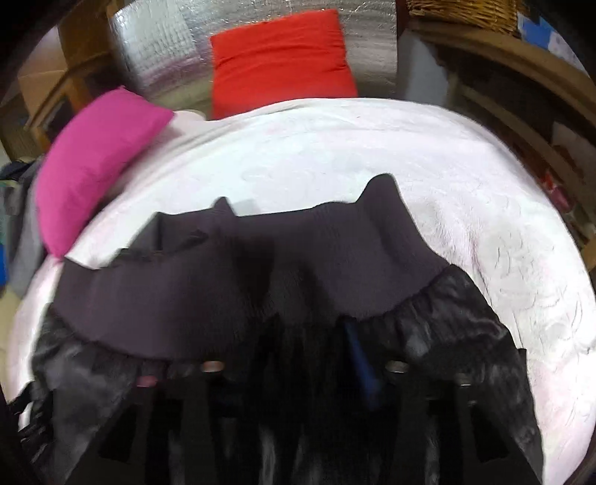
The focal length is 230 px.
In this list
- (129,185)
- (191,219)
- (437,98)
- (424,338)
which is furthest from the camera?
(437,98)

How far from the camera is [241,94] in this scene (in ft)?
1.490

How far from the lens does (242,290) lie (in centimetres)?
12.9

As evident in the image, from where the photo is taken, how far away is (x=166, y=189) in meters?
0.290

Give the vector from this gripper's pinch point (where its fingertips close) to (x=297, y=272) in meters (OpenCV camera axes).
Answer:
(-0.004, -0.031, 0.008)

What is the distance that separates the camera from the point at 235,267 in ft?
0.447

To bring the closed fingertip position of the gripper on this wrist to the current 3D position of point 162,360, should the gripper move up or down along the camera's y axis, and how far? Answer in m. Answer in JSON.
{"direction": "down", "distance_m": 0.024}

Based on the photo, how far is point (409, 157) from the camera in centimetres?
24.8

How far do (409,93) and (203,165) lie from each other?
0.805m

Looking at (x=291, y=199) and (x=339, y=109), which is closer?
(x=291, y=199)

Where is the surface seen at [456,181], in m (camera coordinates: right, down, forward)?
(0.186, -0.099, 0.217)

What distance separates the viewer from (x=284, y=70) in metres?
0.431

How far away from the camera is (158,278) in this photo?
0.437ft

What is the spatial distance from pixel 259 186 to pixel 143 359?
0.210 metres

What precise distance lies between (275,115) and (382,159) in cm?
24.8

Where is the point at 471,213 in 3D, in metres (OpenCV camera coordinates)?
(0.178, -0.052, 0.190)

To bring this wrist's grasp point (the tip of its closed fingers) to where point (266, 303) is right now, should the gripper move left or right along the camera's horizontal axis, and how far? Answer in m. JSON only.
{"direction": "left", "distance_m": 0.021}

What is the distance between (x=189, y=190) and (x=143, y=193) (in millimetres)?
115

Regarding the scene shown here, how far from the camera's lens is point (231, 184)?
261 millimetres

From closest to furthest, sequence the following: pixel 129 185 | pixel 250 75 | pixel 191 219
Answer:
1. pixel 191 219
2. pixel 129 185
3. pixel 250 75

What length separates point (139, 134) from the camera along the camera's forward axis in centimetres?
26.8

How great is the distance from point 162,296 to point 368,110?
17.24 inches

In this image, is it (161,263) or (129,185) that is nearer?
(161,263)

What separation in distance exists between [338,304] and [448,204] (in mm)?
175

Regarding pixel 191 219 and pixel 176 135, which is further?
pixel 176 135

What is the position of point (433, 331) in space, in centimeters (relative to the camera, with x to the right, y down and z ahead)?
(7.2, 3.8, 10.8)

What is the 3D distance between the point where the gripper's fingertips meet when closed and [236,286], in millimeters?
46
